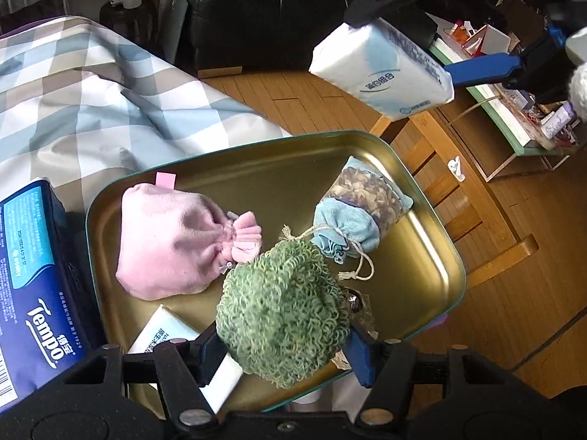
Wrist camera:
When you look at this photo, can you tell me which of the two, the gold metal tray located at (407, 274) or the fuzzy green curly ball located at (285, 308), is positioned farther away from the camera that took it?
The gold metal tray.
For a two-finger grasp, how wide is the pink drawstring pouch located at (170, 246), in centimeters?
7.5 cm.
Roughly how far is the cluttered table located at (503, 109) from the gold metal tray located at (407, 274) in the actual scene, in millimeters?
1072 mm.
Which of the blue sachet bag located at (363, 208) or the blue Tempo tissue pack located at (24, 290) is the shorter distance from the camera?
The blue Tempo tissue pack.
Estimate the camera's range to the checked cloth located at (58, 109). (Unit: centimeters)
26.9 cm.
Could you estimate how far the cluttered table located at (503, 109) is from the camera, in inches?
33.9 in.
